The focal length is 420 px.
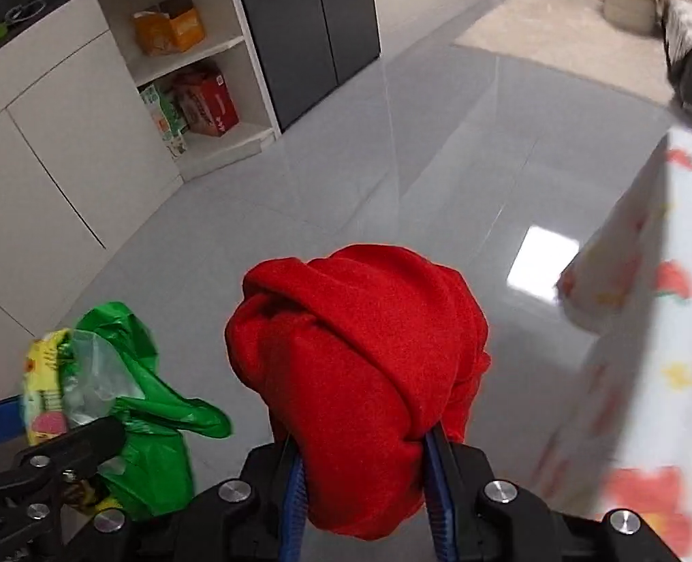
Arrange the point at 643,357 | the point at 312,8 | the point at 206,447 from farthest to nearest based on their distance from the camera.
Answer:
the point at 312,8, the point at 206,447, the point at 643,357

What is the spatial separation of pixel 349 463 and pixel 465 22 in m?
2.974

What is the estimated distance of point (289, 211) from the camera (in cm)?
141.5

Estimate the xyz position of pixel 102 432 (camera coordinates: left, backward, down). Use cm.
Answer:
(9.1, -12.9, 5.4)

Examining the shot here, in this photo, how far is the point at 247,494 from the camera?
0.073 metres

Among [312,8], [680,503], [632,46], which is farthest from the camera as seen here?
[632,46]

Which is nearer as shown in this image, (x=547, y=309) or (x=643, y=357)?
(x=643, y=357)

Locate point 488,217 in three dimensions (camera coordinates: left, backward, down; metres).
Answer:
(-0.446, -1.267, -0.205)

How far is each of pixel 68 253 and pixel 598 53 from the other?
9.596 ft

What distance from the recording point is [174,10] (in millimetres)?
1279

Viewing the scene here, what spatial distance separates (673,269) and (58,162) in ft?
5.072

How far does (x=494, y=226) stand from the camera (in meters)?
1.242

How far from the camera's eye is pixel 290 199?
1.450 metres

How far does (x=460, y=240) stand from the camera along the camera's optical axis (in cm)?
122.5

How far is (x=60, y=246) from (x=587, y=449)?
62.25 inches

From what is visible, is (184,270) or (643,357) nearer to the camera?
(643,357)

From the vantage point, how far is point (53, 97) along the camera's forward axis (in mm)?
1010

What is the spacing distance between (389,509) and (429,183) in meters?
1.387

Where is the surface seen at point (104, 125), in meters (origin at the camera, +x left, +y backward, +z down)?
(0.849, -1.229, -0.556)

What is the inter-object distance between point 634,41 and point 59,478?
3.396m

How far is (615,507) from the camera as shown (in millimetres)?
155

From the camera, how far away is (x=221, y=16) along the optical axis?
1.283m

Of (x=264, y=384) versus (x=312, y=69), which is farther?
(x=312, y=69)
